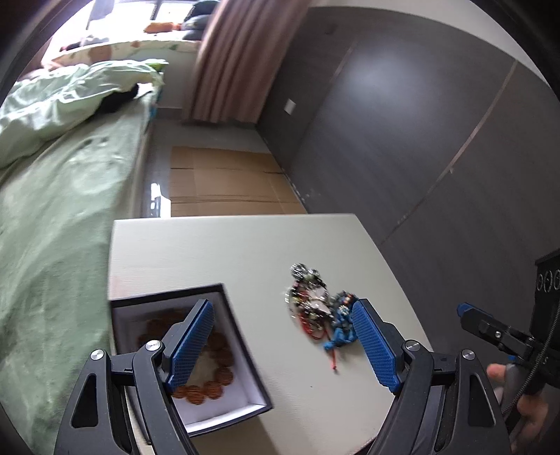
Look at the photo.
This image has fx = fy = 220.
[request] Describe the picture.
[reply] A gripper with blue-padded fingers is over a white table holding an open box of brown pieces and a small pile of beaded items, with a bed to the left.
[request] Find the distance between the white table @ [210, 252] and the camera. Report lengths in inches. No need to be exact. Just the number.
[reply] 10
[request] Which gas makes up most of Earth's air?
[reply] Nitrogen makes up most of Earth's air.
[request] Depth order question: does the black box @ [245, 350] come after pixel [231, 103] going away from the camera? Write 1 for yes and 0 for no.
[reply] 0
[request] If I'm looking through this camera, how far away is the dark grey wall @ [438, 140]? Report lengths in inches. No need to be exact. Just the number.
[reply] 20
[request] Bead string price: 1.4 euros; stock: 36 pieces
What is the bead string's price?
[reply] The bead string costs 1.4 euros.
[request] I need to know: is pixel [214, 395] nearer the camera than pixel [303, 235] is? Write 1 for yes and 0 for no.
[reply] 1
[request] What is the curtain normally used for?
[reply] Covering a window
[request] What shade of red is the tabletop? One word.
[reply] White
